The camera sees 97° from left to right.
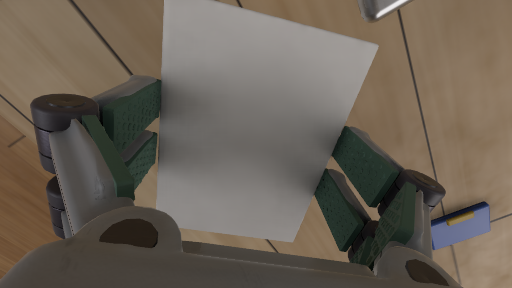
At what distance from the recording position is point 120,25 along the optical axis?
0.539 ft

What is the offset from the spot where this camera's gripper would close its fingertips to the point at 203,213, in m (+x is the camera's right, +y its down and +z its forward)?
(-0.031, 0.044, 0.024)

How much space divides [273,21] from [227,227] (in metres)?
0.130

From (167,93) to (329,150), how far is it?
0.094 m

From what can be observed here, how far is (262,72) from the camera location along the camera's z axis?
0.366 ft

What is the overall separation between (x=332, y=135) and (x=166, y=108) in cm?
9.2

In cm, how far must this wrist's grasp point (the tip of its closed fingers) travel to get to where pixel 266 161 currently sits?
1.5

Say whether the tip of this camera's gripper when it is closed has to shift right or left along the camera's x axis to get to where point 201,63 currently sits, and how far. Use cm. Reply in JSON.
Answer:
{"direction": "left", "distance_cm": 2.2}

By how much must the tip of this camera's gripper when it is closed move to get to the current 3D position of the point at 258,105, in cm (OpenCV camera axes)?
(0.6, -2.3, -1.0)

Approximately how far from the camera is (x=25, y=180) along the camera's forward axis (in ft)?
3.732

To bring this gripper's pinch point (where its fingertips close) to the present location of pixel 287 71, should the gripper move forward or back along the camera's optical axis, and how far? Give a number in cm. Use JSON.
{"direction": "back", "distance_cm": 1.7}

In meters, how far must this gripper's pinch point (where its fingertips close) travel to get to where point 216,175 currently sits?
0.028

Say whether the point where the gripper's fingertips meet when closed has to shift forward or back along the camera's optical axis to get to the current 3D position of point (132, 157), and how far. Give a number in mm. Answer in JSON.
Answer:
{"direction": "back", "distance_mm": 27}

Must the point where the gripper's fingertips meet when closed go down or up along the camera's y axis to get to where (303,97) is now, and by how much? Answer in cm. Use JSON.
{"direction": "up", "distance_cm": 2.7}

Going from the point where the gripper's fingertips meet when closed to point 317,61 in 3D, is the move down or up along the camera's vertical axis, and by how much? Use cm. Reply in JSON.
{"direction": "up", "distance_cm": 4.2}

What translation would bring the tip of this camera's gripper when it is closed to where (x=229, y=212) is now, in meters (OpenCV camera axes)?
(-0.014, 0.044, 0.024)

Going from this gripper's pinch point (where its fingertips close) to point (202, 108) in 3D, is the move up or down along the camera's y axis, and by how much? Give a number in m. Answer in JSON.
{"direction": "up", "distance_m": 0.021}

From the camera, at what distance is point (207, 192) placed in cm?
14.5

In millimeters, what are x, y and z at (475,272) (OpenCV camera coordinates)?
(322, 188, 333)

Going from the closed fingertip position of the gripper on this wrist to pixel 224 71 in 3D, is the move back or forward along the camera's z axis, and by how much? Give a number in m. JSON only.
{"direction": "back", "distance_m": 0.018}
